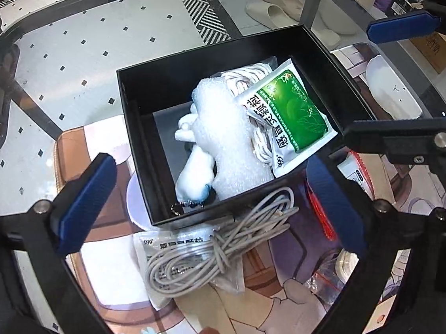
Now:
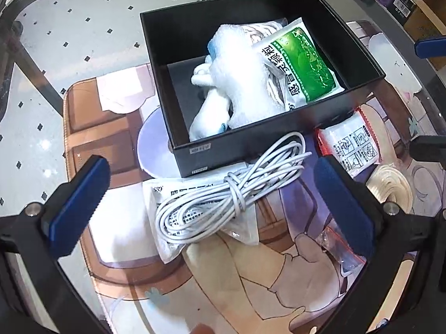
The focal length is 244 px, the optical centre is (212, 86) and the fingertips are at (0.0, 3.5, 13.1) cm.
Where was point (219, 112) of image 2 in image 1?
[202, 172]
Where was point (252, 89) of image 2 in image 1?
[235, 150]
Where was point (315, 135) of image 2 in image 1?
[306, 184]
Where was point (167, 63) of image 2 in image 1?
[152, 111]
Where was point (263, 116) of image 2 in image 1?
[246, 180]
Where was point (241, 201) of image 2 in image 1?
[225, 260]
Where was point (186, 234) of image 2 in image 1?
[175, 288]
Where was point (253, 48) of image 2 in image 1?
[236, 101]
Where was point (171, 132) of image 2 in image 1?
[149, 205]
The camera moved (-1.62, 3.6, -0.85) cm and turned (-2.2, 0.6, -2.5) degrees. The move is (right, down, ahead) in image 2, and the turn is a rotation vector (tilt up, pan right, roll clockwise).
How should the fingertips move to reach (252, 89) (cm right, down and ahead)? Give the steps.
Match in image 1: (235, 150)
Lens distortion: small
Corrected for the turn = (235, 150) rotated by (2.2, -0.6, 2.5) degrees = (230, 141)
Disparity in y = 141 - 89 = 52 px
Pixels from centre = 141 - 86 = 55 px
Depth = (focal length × move down - pixels from centre × move ahead) / disparity = (244 × 3.6 - 55 × (-0.85)) / 52 = (878.4 - (-46.75)) / 52 = 925.15 / 52 = 17.8 cm
Right of the camera = (x - centre x) × depth / focal length = (252 - 212) × 17.8 / 244 = 2.9 cm
Down from the camera = (y - centre y) × depth / focal length = (89 - 86) × 17.8 / 244 = 0.2 cm
Offset = (right, down, depth) - fingertips = (2.9, 0.2, 17.8) - (0.0, 3.5, 13.1) = (2.9, -3.3, 4.7) cm
Is that point where the fingertips would close? no
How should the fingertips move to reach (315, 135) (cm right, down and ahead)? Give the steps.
Match in image 1: (306, 184)
Lens distortion: too large to triangulate
Depth by eye ≈ 19.7 cm
Right of the camera ≈ 9.0 cm
Down from the camera ≈ 4.4 cm
Offset = (right, down, depth) - fingertips = (9.0, 4.4, 19.7) - (0.0, 3.5, 13.1) = (9.0, 0.9, 6.6) cm
Is that point where the fingertips would close? no
